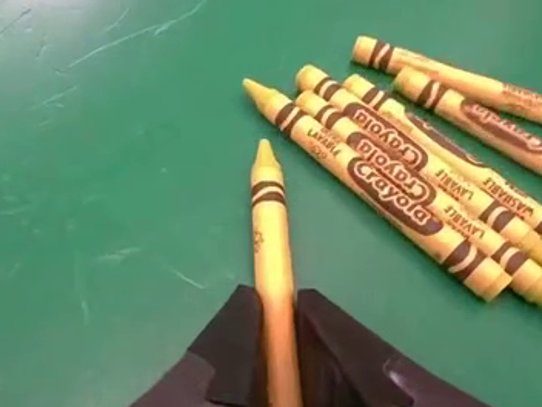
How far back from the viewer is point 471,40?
15.2 cm

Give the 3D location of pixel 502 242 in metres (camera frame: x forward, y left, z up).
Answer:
(0.111, -0.050, -0.009)

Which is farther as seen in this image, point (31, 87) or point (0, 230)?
point (31, 87)

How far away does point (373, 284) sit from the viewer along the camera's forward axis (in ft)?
0.347

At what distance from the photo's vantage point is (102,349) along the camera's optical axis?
0.313ft

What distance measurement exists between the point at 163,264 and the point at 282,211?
1.12 inches

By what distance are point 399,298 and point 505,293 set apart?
26 millimetres

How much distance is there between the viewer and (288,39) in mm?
149

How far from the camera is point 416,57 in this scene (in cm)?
14.0

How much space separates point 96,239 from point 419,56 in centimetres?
9.8

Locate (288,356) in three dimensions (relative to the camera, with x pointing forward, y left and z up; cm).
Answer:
(9.4, -0.3, -2.9)

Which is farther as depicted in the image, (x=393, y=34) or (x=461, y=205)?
(x=393, y=34)

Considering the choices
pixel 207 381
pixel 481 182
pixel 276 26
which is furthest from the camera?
pixel 276 26

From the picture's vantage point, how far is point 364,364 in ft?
0.232

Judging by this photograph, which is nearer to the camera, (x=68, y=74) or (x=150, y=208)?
(x=150, y=208)

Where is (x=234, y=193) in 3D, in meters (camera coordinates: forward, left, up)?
(0.117, 0.009, 0.002)

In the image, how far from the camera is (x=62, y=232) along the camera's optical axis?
4.18 inches

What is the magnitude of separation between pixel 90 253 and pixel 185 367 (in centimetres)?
4.6

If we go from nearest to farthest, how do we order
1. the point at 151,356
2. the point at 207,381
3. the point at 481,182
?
the point at 207,381, the point at 151,356, the point at 481,182

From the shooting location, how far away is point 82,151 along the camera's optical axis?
118 millimetres

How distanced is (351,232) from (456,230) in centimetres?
2.2

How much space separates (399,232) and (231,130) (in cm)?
4.8

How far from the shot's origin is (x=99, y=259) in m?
0.104
